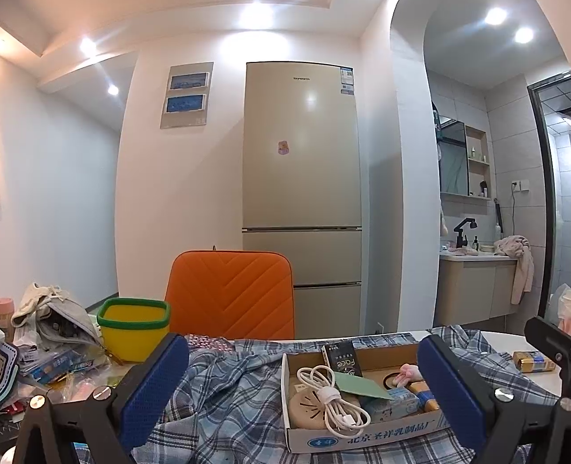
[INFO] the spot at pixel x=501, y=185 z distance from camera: 5.6 ft.
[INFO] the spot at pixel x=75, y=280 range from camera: 7.7 ft.
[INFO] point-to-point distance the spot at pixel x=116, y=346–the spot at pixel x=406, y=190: 4.4 ft.
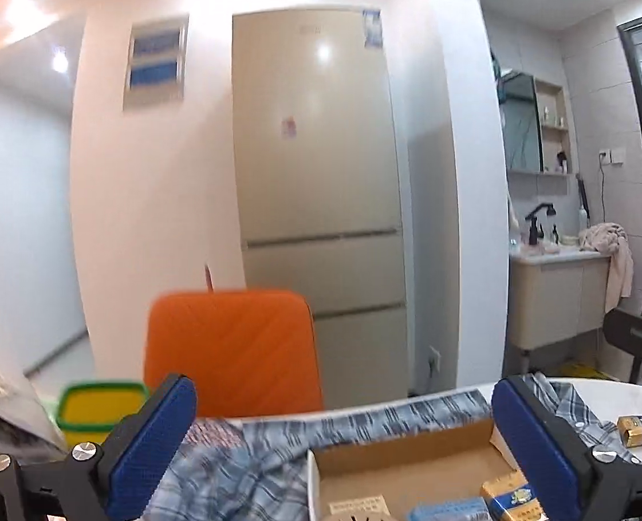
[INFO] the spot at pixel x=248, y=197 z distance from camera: 3.4 ft.
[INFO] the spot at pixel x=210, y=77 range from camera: 4.7 ft.
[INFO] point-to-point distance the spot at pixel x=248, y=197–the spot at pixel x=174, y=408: 3.3 ft.
